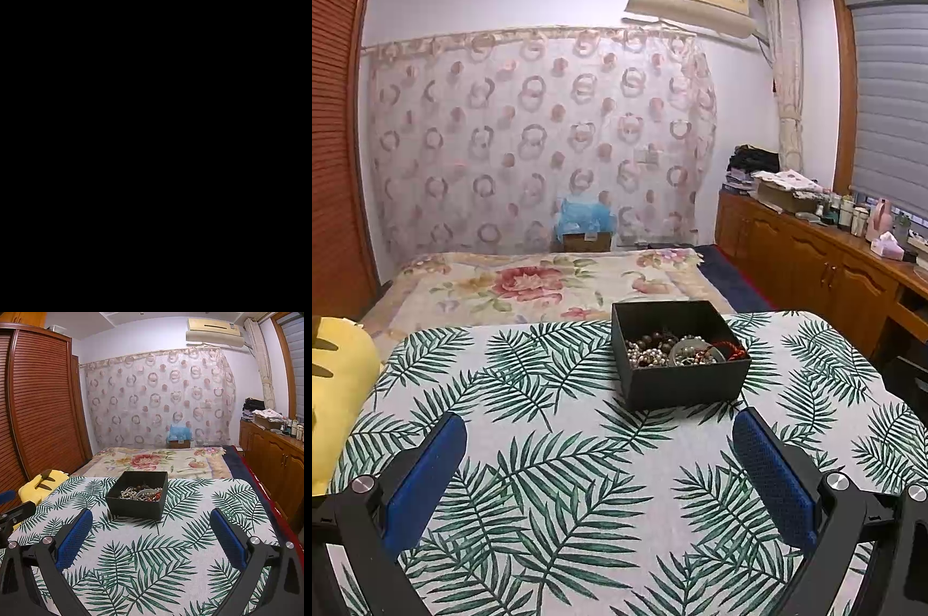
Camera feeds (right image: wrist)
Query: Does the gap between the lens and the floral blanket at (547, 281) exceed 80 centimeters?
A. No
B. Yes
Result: B
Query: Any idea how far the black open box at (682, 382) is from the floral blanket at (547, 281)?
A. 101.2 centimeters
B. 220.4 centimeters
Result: A
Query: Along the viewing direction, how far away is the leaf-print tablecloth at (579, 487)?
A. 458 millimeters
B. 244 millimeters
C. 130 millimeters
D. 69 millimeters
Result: B
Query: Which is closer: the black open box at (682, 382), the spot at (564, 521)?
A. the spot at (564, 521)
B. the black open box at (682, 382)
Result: A
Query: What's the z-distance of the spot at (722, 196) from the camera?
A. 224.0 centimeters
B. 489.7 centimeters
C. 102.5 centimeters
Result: A
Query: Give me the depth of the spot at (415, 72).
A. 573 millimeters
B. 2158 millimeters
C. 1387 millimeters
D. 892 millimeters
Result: C
